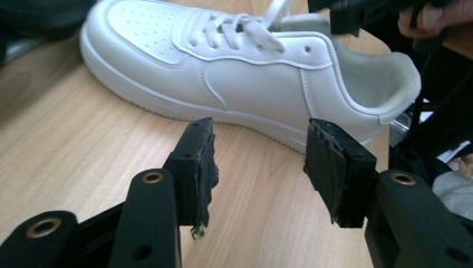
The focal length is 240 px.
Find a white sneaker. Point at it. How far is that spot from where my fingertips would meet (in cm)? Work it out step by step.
Where the fingertips would meet: pixel (258, 138), depth ~ 11.2 cm
White sneaker: pixel (260, 73), depth ~ 17.8 cm
Ahead = object depth - fingertip depth = 17.8 - 11.2 = 6.6 cm
Right of the fingertips ~ 0.8 cm
Down from the fingertips ~ -4.7 cm
Straight-line distance = sqrt(ahead**2 + right**2 + down**2) = sqrt(6.6**2 + 0.8**2 + (-4.7)**2) = 8.1 cm
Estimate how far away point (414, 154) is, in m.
0.30
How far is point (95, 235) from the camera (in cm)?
6.4
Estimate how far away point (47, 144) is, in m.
0.18
